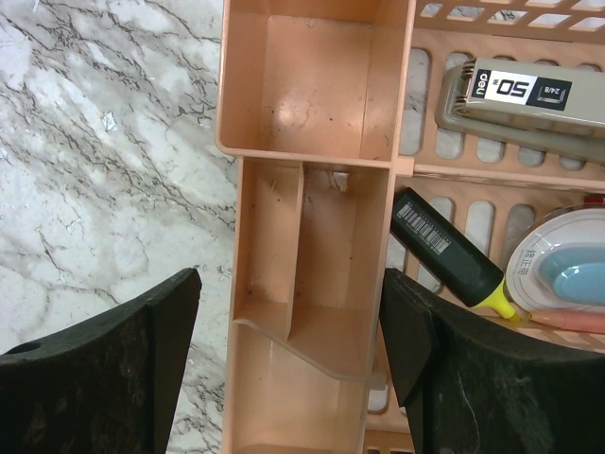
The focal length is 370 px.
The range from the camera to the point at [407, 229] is 20.3cm.
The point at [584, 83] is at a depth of 16.2cm.
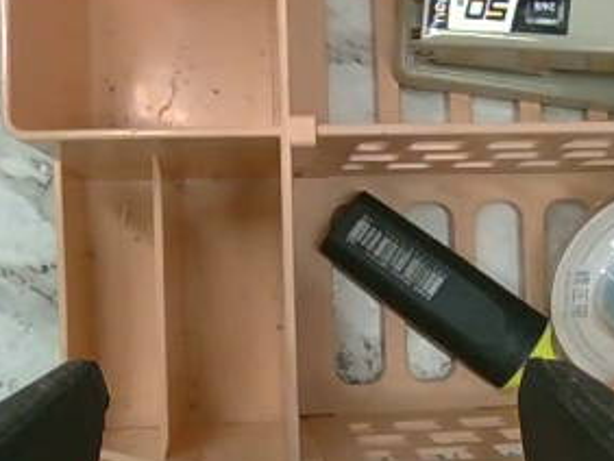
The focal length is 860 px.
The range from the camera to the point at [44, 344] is 27.8cm.
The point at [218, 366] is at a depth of 27.0cm.
